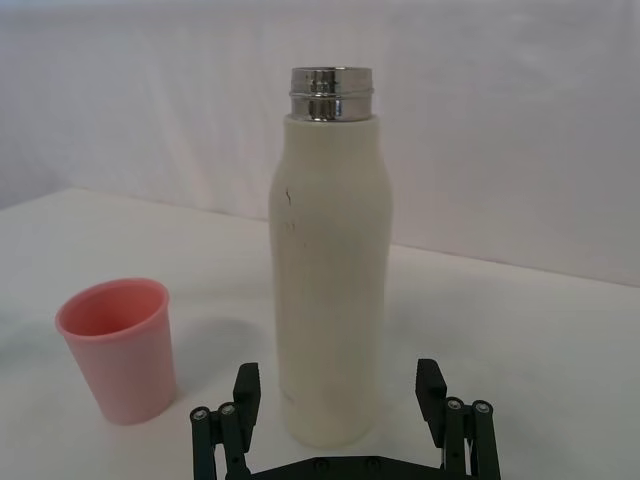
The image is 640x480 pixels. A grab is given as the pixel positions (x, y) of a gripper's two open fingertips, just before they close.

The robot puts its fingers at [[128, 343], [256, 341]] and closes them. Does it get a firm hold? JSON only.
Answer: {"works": false, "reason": "blocked"}

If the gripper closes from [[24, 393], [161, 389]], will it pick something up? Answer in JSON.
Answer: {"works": false, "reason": "slips"}

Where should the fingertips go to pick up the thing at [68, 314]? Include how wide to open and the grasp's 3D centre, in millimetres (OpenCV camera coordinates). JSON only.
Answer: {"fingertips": [[49, 365], [190, 319]], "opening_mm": 89, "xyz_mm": [-136, 65, 268]}

